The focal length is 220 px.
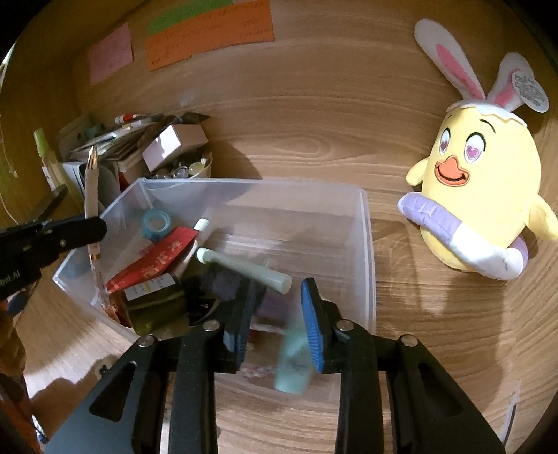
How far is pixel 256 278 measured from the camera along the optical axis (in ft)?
0.539

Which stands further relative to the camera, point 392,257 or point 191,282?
point 392,257

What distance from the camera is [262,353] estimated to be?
0.149 meters

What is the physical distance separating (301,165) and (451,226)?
0.219 m

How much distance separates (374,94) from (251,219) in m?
0.212

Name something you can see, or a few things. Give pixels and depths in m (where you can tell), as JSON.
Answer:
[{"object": "clear plastic bin", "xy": [366, 244]}, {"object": "pale teal bottle", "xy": [293, 359]}, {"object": "pale green tube", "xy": [243, 267], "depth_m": 0.174}, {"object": "red packet", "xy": [157, 262], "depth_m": 0.198}]

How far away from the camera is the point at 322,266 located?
0.209 meters

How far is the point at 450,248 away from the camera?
13.0 centimetres

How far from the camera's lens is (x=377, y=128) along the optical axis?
23.1 centimetres

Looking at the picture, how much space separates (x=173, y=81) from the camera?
0.786ft

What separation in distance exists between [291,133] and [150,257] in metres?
0.235

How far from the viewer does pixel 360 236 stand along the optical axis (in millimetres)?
147

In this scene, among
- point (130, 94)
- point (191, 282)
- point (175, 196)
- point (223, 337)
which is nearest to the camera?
point (223, 337)

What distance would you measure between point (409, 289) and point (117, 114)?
536 millimetres

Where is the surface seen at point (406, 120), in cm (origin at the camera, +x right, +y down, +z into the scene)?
(16.6, -14.1, 20.9)

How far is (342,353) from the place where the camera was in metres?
0.066

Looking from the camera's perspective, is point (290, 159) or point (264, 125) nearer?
point (264, 125)

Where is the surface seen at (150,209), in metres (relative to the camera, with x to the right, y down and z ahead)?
(-0.166, -0.031, 0.250)
